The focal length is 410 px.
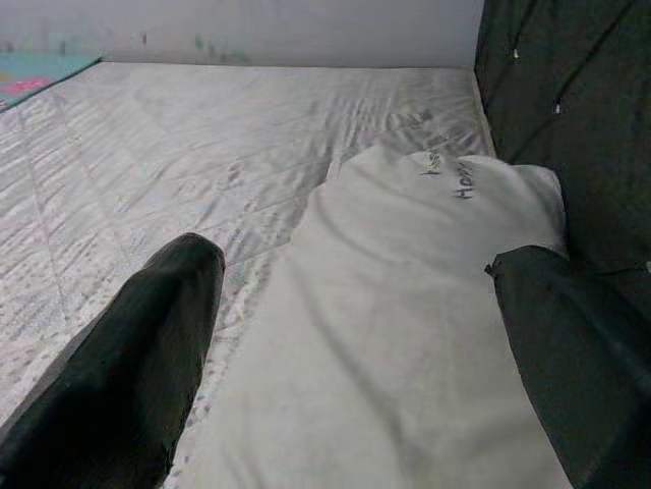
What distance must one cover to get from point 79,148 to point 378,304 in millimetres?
873

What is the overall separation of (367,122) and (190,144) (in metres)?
0.398

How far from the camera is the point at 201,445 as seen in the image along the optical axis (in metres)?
0.323

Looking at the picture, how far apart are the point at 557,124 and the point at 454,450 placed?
447mm

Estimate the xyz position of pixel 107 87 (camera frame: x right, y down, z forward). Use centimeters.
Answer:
(-64.6, -44.6, 119.6)

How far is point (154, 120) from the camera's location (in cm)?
100.4

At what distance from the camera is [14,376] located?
19.15 inches

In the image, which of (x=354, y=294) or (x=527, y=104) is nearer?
(x=354, y=294)

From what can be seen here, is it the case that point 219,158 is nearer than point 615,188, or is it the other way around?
point 615,188

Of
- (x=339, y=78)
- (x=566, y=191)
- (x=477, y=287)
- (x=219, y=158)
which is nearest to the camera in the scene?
(x=477, y=287)

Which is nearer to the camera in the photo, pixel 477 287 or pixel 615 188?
pixel 477 287

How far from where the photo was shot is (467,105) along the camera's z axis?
96.8cm

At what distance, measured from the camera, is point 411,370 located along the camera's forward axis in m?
0.286

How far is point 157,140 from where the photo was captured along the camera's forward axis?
0.929 meters

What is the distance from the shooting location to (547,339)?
0.263 feet

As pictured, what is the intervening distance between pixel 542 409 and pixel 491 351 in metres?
0.228

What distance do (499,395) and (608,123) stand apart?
0.984ft

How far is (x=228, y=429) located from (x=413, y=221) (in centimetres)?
24.9

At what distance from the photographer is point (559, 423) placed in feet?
0.254

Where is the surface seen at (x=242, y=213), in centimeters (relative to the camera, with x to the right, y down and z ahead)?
(-14.8, -4.6, 71.2)

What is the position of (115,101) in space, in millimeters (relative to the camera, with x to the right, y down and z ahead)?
(-578, -376, 1111)

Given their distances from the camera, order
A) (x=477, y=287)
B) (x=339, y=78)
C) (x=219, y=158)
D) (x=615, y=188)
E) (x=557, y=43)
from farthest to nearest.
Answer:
1. (x=339, y=78)
2. (x=219, y=158)
3. (x=557, y=43)
4. (x=615, y=188)
5. (x=477, y=287)

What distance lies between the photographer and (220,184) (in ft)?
2.557
